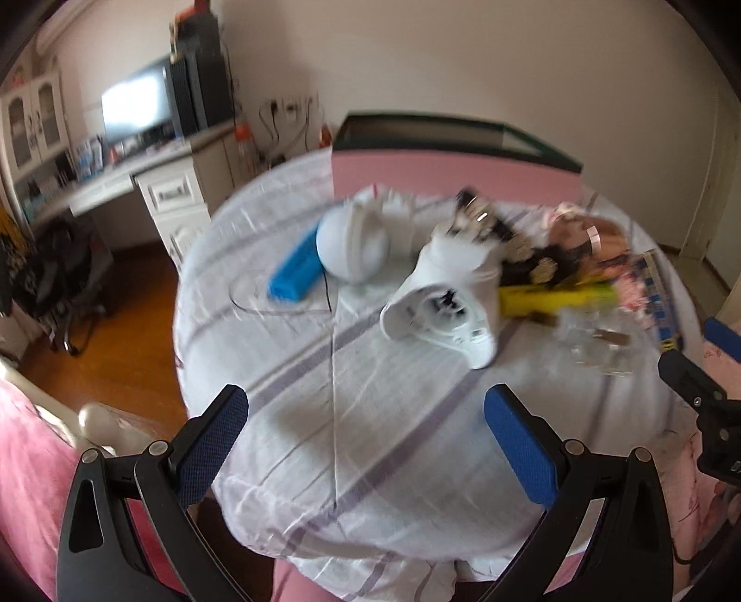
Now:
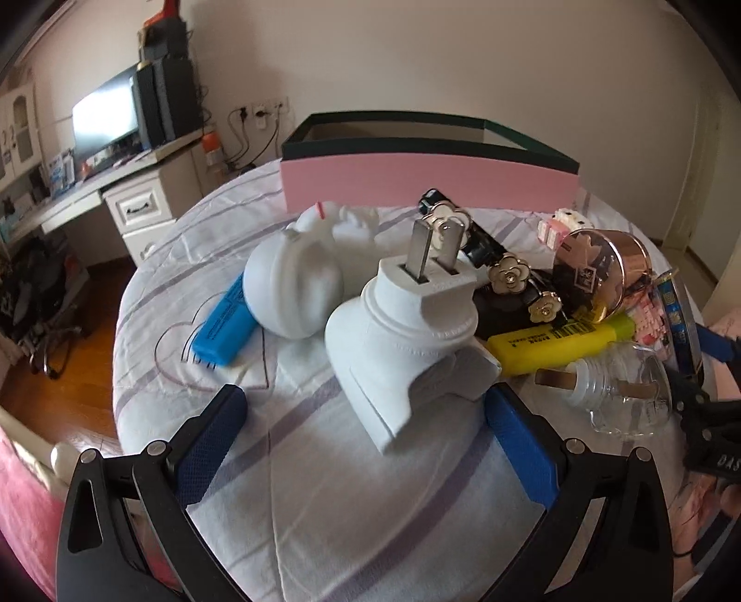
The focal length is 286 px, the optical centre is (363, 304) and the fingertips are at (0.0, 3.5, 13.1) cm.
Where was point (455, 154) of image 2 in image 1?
[479, 155]
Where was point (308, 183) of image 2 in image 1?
[353, 173]
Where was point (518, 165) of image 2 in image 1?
[532, 165]
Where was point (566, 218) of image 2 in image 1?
[567, 210]
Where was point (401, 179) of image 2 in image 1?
[431, 174]
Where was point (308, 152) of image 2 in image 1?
[354, 146]
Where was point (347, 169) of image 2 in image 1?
[386, 163]
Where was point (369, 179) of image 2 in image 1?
[405, 173]
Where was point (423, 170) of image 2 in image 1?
[452, 168]
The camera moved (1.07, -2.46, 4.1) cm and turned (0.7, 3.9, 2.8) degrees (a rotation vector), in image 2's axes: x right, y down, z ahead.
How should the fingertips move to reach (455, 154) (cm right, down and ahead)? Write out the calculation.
In image 1: (479, 155)
Lens distortion: too large to triangulate
Depth: about 19.9 cm
Right of the camera: about 7.4 cm
Down from the camera: about -12.1 cm
From the fingertips = (right, down, depth) - fingertips = (7.4, -12.1, 19.9) - (0.0, 3.5, 13.1) = (7.4, -15.6, 6.8) cm
Is that point where the fingertips would close? no
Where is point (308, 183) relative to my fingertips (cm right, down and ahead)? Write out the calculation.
In image 1: (353, 173)
Lens distortion: too large to triangulate
Depth: about 21.2 cm
Right of the camera: about -4.4 cm
Down from the camera: about -9.7 cm
From the fingertips = (right, down, depth) - fingertips = (-4.4, -9.7, 21.2) - (0.0, 3.5, 13.1) = (-4.4, -13.2, 8.1) cm
Is that point where the fingertips would close? no
